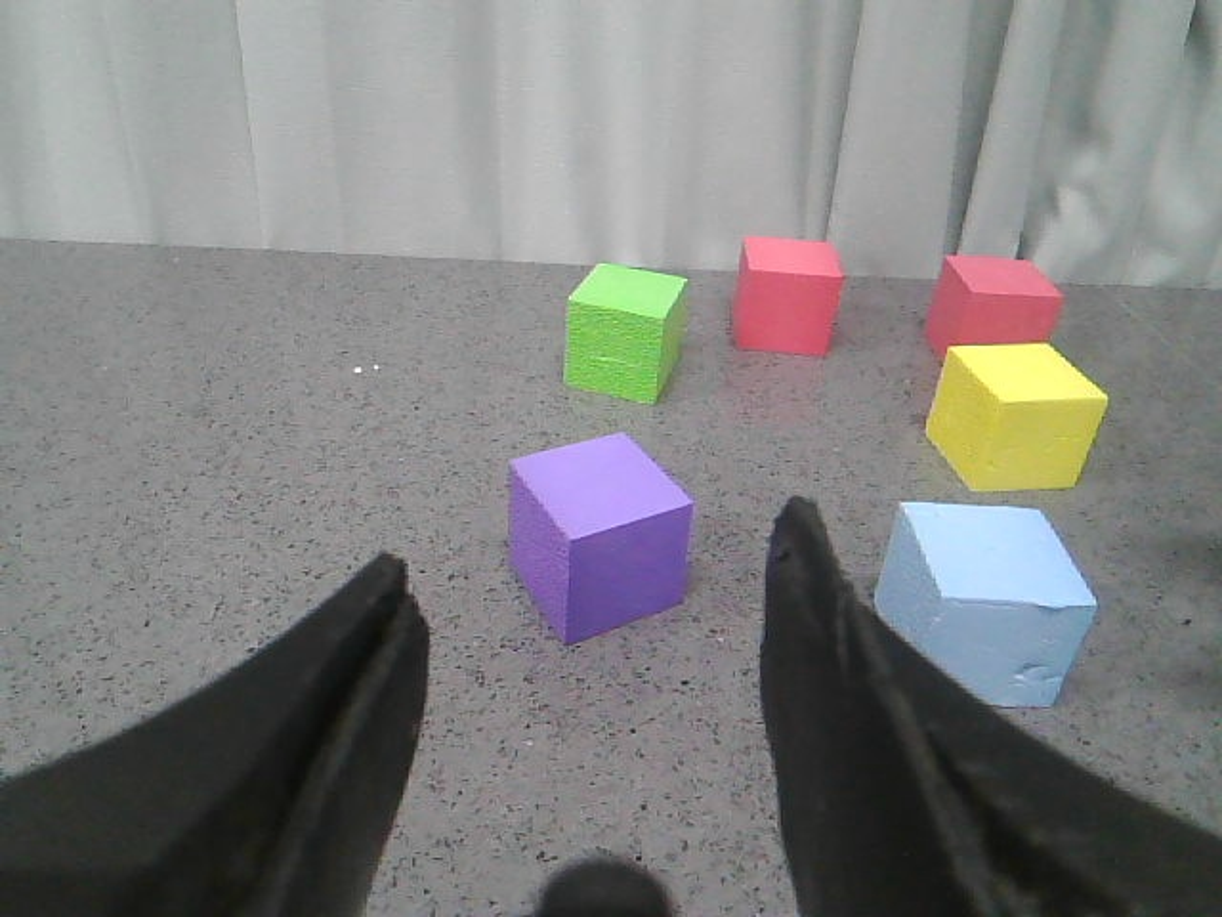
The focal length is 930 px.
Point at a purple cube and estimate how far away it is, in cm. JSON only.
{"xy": [600, 520], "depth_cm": 38.2}
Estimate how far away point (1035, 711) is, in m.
0.389
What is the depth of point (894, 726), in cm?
8.1
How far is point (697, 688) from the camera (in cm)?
38.8
